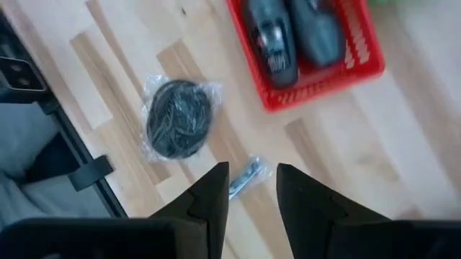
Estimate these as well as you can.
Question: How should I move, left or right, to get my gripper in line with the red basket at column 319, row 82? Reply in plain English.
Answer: Hmm, right.

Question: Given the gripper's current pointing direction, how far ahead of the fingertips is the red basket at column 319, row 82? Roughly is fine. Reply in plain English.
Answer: Around 151 mm forward.

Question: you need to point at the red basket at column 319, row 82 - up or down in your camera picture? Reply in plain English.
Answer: Go up.

